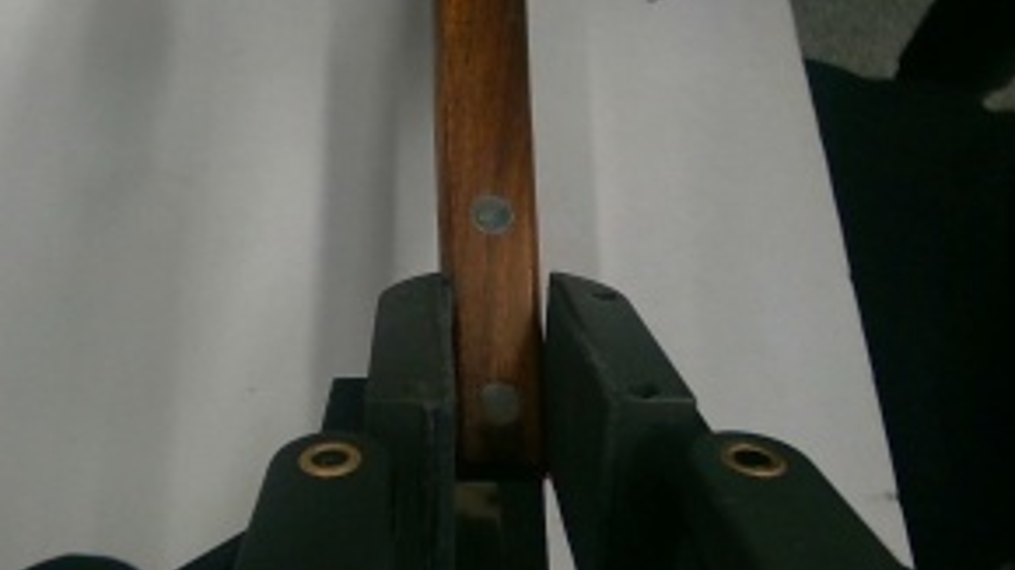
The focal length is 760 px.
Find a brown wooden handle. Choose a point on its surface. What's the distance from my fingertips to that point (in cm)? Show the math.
Where the fingertips would meet: pixel (492, 340), depth ~ 11.4 cm
Brown wooden handle: pixel (484, 159), depth ~ 9.8 cm
Forward = object depth - fingertip depth = 9.8 - 11.4 = -1.6 cm
Right of the fingertips ~ -0.2 cm
Down from the fingertips ~ -2.4 cm
Total distance = sqrt(forward**2 + right**2 + down**2) = sqrt((-1.6)**2 + (-0.2)**2 + (-2.4)**2) = 2.9 cm
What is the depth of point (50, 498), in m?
0.152
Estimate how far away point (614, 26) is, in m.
0.204
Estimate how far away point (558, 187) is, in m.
0.184
